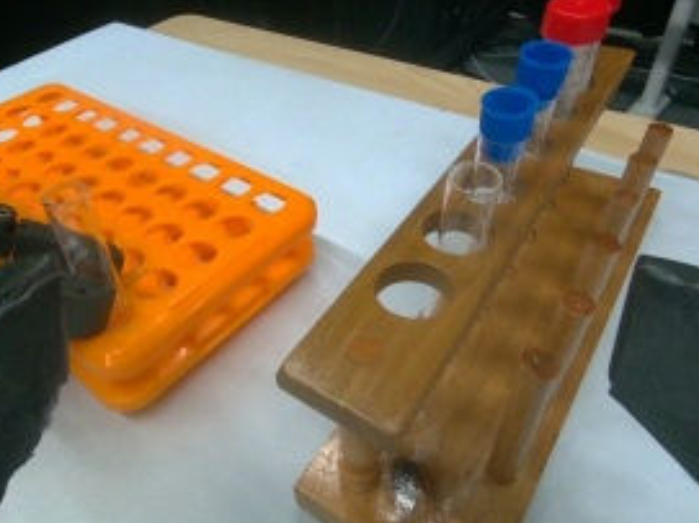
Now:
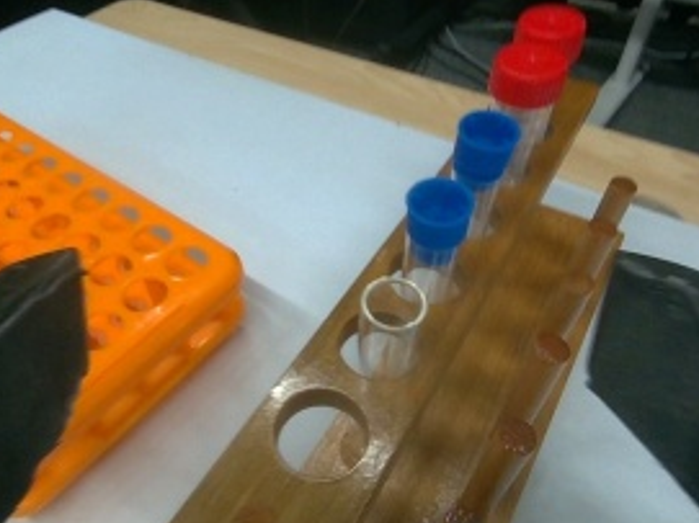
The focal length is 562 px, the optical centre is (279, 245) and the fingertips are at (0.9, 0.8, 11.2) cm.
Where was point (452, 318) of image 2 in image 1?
[517, 212]
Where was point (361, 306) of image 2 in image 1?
[445, 186]
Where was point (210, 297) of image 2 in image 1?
[289, 232]
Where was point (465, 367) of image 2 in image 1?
[520, 293]
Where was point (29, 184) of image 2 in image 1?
[117, 148]
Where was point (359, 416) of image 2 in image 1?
[443, 280]
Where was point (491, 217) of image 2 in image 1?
[544, 145]
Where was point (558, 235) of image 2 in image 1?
[599, 193]
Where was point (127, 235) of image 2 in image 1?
[210, 186]
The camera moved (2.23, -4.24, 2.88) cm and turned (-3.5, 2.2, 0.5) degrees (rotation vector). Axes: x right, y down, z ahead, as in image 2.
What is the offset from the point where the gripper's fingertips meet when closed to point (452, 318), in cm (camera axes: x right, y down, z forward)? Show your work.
Match in image 1: (517, 212)
Lens distortion: small
With the camera's turn undone = (517, 212) rotated by (3.5, -2.2, -0.5) degrees = (493, 176)
Parallax in y = 176 − 318 = -142 px
Pixels from centre = 176 − 245 = -69 px
Depth = (focal length × move down − pixels from centre × move ahead) / parallax = (562 × (-4.24) − (-69) × 2.88) / (-142) = (-2382.88 − (-198.72)) / (-142) = -2184.16 / (-142) = 15.4 cm
Right of the camera = (x − centre x) × depth / focal length = (452 − 279) × 15.4 / 562 = 4.7 cm
Down from the camera = (y − centre y) × depth / focal length = (318 − 245) × 15.4 / 562 = 2.0 cm
From the fingertips = (right, down, depth) − fingertips = (4.7, 2.0, 15.4) − (0.9, 0.8, 11.2) = (3.8, 1.2, 4.2) cm
If I closed now, would that point be between the fingertips? no
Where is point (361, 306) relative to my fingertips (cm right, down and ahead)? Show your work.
Match in image 1: (445, 186)
Lens distortion: small
With the camera's turn undone = (445, 186) rotated by (3.5, -2.2, -0.5) degrees = (422, 150)
Parallax in y = 150 − 306 = -156 px
Pixels from centre = 150 − 245 = -95 px
Depth = (focal length × move down − pixels from centre × move ahead) / parallax = (562 × (-4.24) − (-95) × 2.88) / (-156) = (-2382.88 − (-273.6)) / (-156) = -2109.28 / (-156) = 13.5 cm
Right of the camera = (x − centre x) × depth / focal length = (361 − 279) × 13.5 / 562 = 2.0 cm
Down from the camera = (y − centre y) × depth / focal length = (306 − 245) × 13.5 / 562 = 1.5 cm
From the fingertips = (right, down, depth) − fingertips = (2.0, 1.5, 13.5) − (0.9, 0.8, 11.2) = (1.1, 0.7, 2.3) cm
If I closed now, would that point be between the fingertips? no
